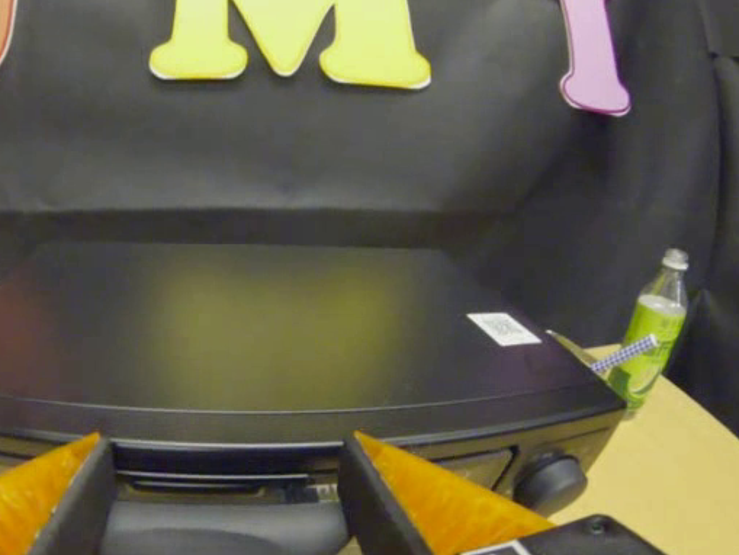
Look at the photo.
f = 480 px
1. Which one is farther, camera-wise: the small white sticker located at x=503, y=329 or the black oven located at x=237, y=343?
small white sticker
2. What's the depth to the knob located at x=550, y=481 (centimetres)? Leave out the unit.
17.6
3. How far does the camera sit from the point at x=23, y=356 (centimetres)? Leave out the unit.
15.5
